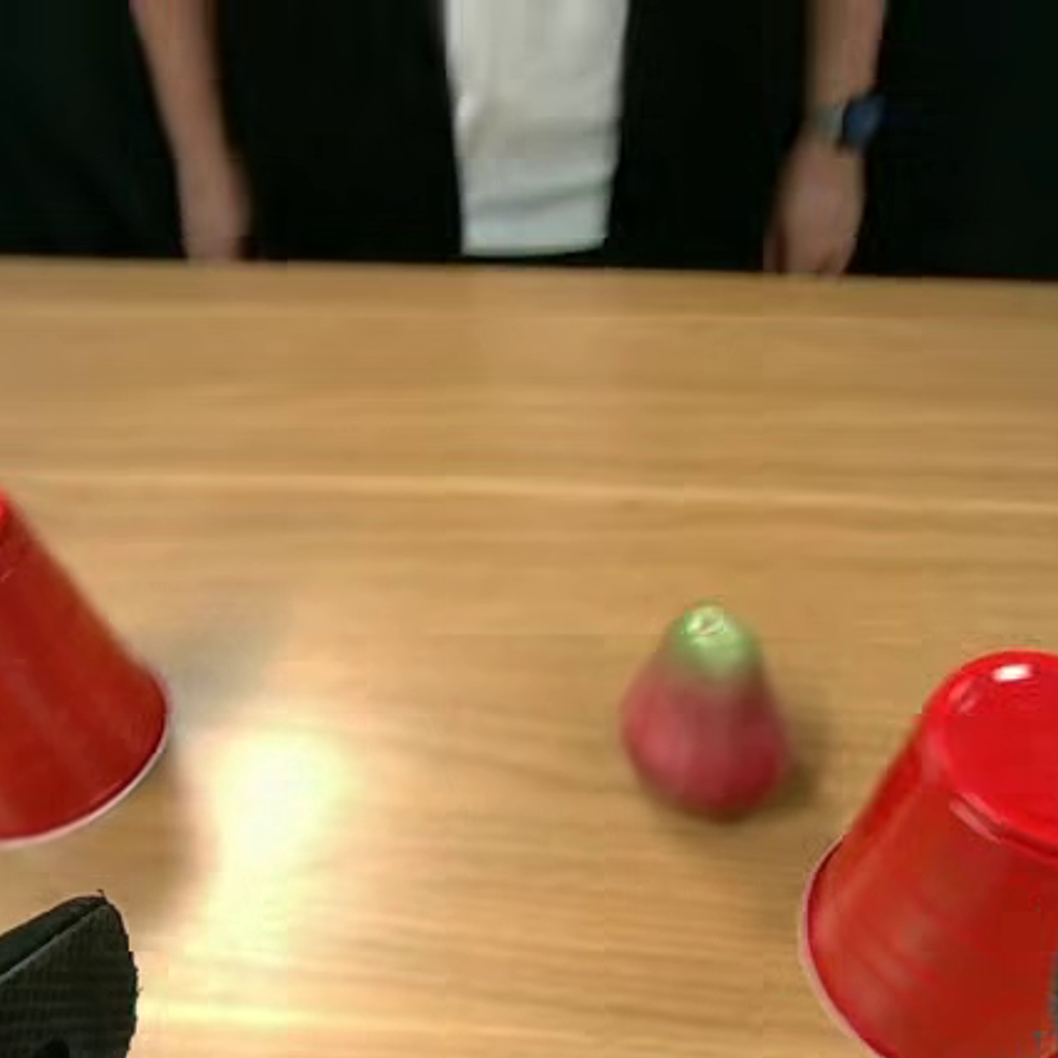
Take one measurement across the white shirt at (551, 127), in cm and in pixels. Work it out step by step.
Physical span ≈ 11.0 cm
Edge pixels: (457, 127), (615, 127)
Span in the image = 615 − 457 = 158 px
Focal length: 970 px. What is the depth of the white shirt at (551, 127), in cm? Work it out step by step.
Distance from the camera = focal length × physical span ÷ span in the image = 970 × 11.0 ÷ 158 = 67.5 cm
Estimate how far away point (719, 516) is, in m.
0.47
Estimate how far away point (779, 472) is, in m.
0.49
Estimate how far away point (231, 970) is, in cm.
31.9
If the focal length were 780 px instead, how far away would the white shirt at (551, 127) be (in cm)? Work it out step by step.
Distance from the camera = focal length × physical span ÷ span in the image = 780 × 11.0 ÷ 158 = 54.3 cm
